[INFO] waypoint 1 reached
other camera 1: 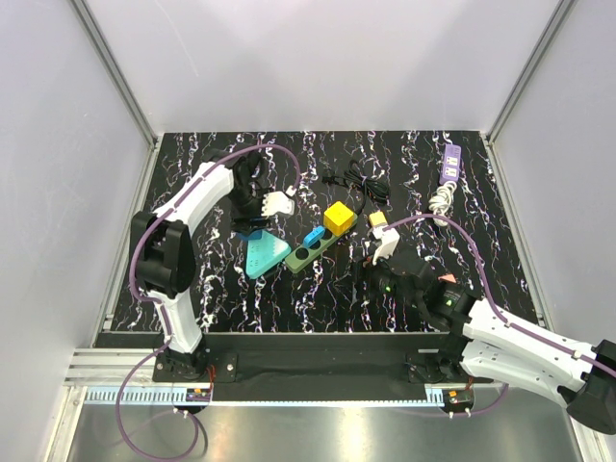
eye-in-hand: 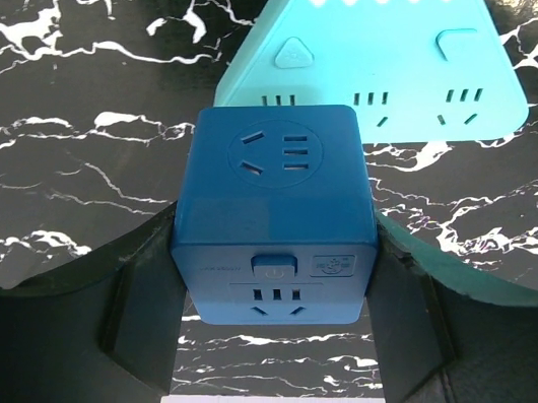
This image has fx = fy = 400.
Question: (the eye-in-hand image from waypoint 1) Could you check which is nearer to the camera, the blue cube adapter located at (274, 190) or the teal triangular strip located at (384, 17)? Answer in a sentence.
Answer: I'd say the blue cube adapter.

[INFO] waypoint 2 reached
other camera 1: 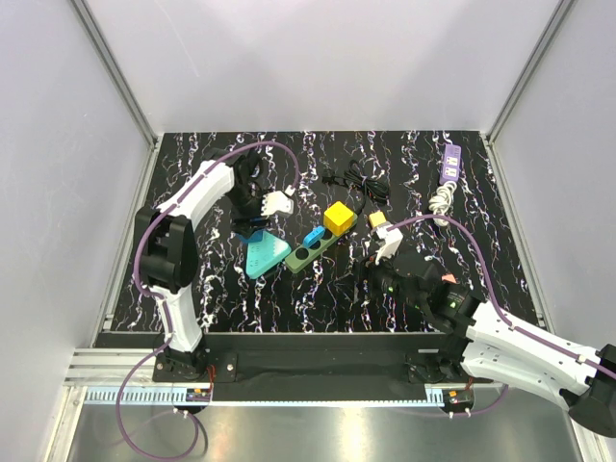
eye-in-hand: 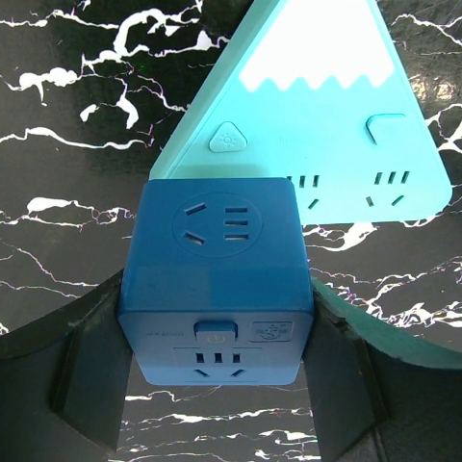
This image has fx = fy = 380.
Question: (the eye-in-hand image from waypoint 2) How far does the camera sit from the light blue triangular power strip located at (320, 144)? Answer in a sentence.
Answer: That's 6.3 inches.

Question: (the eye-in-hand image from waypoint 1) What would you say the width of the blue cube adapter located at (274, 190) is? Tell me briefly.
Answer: 2.3 inches

